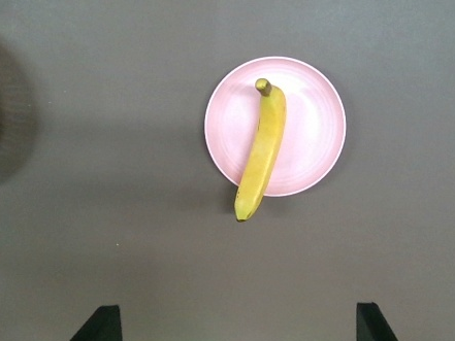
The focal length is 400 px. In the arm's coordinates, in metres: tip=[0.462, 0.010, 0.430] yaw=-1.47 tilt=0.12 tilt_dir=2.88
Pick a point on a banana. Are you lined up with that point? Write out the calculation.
Banana: pixel (268, 136)
Spot straight below the gripper: (267, 144)
Offset right in the picture ≈ 0.002 m
Offset up in the picture ≈ 0.011 m
Picture right, in the arm's axes = (cos(yaw), sin(yaw)) = (cos(-1.47), sin(-1.47)) = (0.101, -0.995)
Picture up, in the arm's axes = (-sin(yaw), cos(yaw)) = (0.995, 0.101)
Move = offset right × picture right + offset up × picture up = 0.002 × (0.101, -0.995) + 0.011 × (0.995, 0.101) = (0.011, -0.001) m
New position = tip + move = (0.462, 0.010) + (0.011, -0.001) = (0.473, 0.009) m
Distance to move = √(0.011² + (-0.001)²) = 0.011 m
Lined up (within 0.02 m)? 0.011 < 0.02, so yes
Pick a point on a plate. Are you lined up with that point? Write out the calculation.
Plate: pixel (315, 131)
Spot straight below the gripper: (267, 144)
Offset right in the picture ≈ 0.068 m
Offset up in the picture ≈ 0.013 m
Picture right, in the arm's axes = (cos(yaw), sin(yaw)) = (cos(-1.47), sin(-1.47)) = (0.101, -0.995)
Picture up, in the arm's axes = (-sin(yaw), cos(yaw)) = (0.995, 0.101)
Move = offset right × picture right + offset up × picture up = 0.068 × (0.101, -0.995) + 0.013 × (0.995, 0.101) = (0.020, -0.066) m
New position = tip + move = (0.462, 0.010) + (0.020, -0.066) = (0.482, -0.056) m
Distance to move = √(0.020² + (-0.066)²) = 0.069 m
Lined up (within 0.02 m)? 0.069 ≥ 0.02, so no
